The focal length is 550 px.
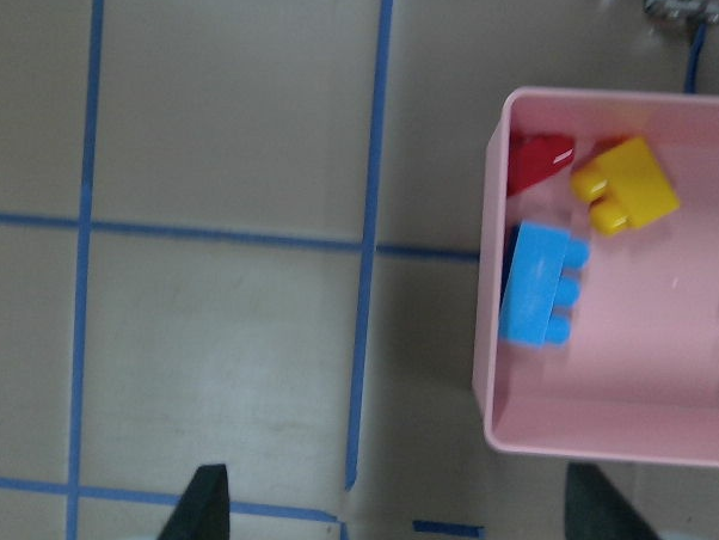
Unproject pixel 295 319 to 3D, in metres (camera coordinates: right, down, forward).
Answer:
(-0.054, 0.042, 0.469)

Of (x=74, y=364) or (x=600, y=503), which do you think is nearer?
(x=600, y=503)

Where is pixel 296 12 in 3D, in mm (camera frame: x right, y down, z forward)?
(-48, -197, 426)

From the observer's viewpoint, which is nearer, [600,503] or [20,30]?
[600,503]

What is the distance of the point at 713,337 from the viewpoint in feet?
1.533

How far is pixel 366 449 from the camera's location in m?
0.489

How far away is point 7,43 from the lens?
1.421 feet

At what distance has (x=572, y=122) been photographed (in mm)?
403

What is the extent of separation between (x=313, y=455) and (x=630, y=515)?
0.402m

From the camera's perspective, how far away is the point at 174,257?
0.461 meters

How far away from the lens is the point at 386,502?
49.7cm

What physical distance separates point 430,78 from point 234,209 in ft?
0.616

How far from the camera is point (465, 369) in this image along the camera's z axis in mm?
475

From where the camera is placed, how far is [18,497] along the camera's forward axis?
50.1 centimetres

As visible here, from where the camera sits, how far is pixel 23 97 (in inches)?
17.33

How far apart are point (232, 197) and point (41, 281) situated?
179mm

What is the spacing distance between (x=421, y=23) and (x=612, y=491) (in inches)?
15.10

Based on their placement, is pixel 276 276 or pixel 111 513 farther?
pixel 111 513

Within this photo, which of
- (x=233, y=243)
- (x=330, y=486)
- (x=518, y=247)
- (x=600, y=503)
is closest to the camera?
(x=600, y=503)

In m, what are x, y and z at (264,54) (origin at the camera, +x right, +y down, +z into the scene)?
(-0.074, -0.168, 0.432)

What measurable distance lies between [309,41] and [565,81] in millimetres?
200

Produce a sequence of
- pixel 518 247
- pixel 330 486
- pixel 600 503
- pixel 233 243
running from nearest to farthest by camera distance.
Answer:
pixel 600 503, pixel 518 247, pixel 233 243, pixel 330 486

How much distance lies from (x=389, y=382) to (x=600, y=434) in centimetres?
16.9
